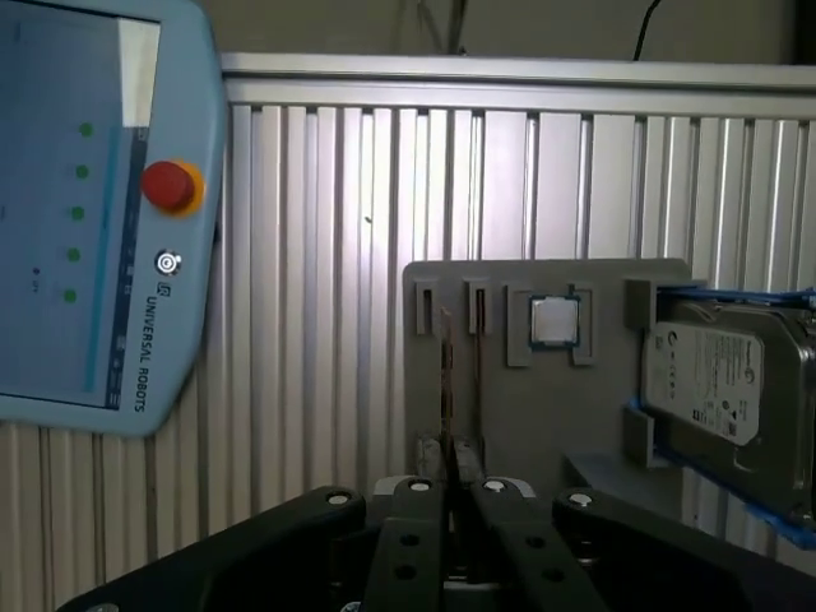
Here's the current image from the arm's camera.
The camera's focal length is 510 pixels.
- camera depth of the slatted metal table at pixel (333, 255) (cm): 36.7
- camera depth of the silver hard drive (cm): 27.6
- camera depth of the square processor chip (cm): 35.3
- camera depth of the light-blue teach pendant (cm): 33.5
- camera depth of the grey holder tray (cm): 36.9
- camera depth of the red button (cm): 31.1
